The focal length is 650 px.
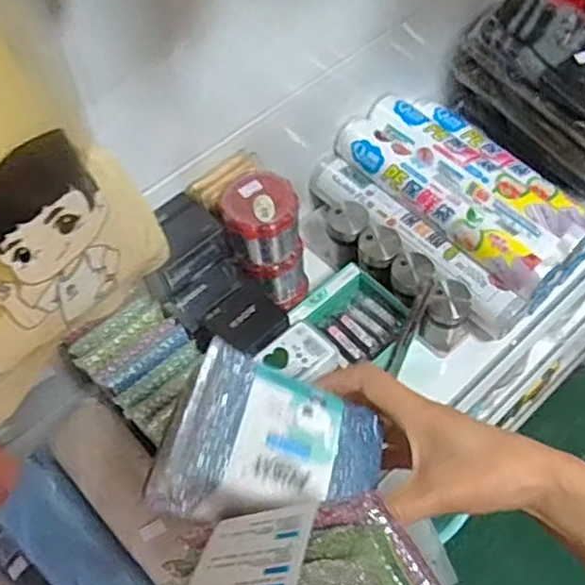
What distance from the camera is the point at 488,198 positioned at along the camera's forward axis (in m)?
0.711

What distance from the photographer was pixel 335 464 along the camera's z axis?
0.380 metres

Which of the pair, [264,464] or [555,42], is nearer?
[264,464]

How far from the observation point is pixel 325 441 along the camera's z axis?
0.385 m

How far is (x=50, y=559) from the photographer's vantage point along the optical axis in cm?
56.4

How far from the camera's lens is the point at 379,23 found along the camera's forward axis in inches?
31.65

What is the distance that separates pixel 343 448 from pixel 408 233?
38.8 cm

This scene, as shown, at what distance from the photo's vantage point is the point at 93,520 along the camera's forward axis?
58.2cm

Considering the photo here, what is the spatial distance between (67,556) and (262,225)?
0.337 m

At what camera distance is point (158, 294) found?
2.078ft

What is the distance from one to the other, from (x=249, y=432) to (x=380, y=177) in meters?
0.458

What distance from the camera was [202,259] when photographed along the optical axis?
0.637 meters

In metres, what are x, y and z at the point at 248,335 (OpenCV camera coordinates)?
(-0.038, 0.040, 0.594)

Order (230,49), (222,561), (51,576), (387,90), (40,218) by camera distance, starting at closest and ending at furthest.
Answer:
(40,218) < (222,561) < (51,576) < (230,49) < (387,90)

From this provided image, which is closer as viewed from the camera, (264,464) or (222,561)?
(222,561)

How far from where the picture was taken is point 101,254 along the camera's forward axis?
28.7 centimetres

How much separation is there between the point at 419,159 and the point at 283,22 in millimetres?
201

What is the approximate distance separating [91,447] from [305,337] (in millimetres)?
218

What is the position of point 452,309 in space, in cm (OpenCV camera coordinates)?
(16.8, 1.8, 66.7)

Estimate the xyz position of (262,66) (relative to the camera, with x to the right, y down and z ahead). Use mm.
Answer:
(-27, -228, 705)

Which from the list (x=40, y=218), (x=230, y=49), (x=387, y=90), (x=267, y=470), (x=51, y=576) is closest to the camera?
(x=40, y=218)
